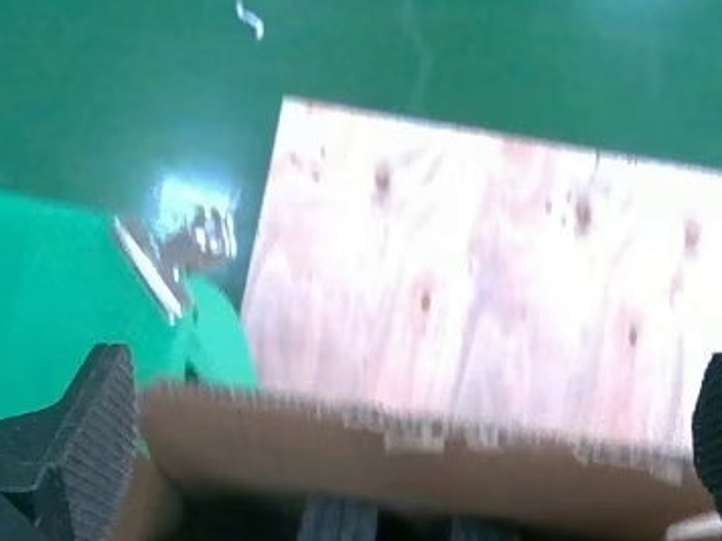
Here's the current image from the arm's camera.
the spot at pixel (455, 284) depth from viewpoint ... 556 mm
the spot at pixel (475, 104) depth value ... 599 mm
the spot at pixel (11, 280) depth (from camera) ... 537 mm
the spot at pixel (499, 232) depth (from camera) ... 569 mm
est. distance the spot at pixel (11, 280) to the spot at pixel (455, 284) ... 272 mm
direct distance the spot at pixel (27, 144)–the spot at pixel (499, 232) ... 309 mm
